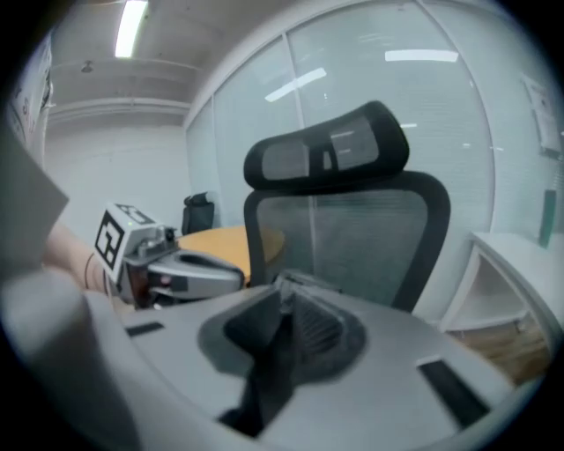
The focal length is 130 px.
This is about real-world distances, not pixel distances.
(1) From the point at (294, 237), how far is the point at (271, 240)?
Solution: 8.5 cm
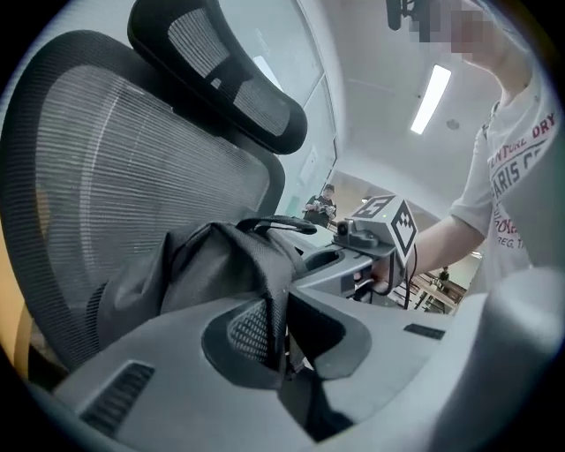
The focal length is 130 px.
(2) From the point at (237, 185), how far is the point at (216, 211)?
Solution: 7.3 cm
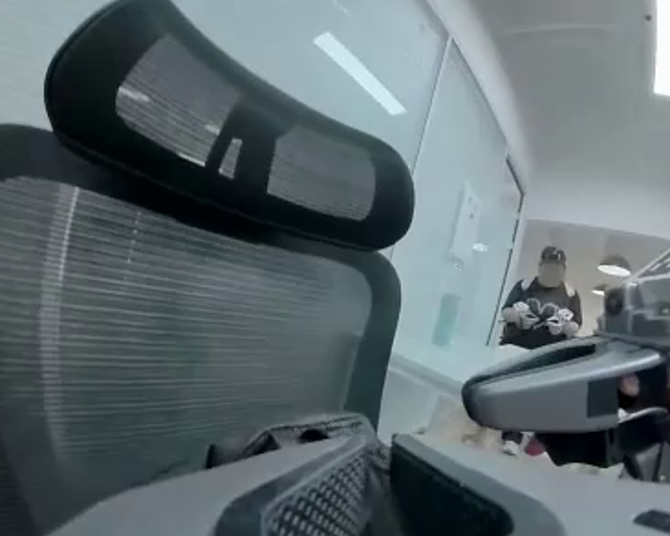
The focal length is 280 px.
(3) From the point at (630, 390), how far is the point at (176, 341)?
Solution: 34.1 cm
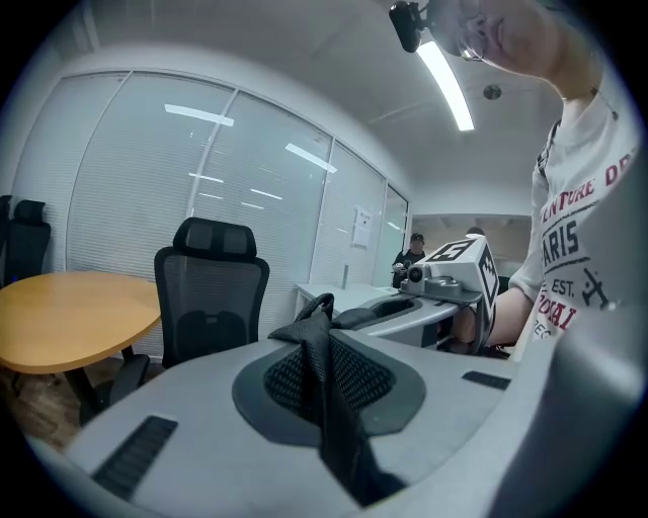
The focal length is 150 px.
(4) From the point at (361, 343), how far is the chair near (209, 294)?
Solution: 73.1 cm
